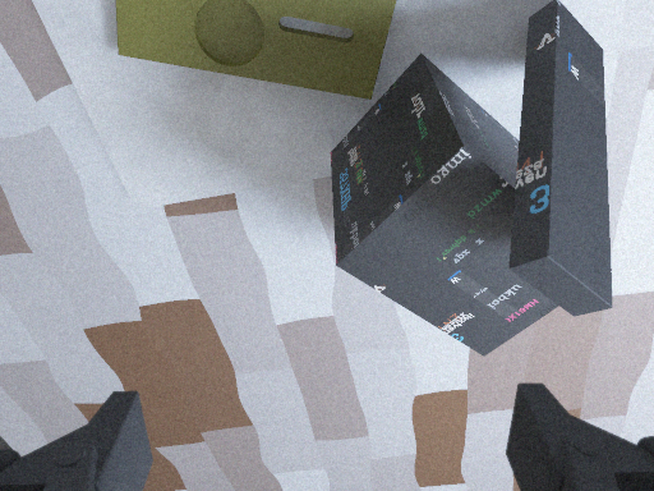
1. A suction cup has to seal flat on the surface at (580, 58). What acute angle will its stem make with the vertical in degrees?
around 66 deg
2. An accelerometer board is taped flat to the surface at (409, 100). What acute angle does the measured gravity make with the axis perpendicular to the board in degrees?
around 90 deg
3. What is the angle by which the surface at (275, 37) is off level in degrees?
around 0 deg
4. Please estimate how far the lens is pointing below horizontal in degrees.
around 52 deg
